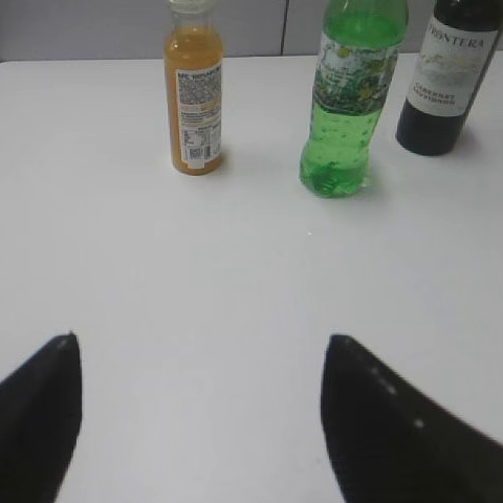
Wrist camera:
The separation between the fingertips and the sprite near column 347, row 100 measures 34.4 cm.
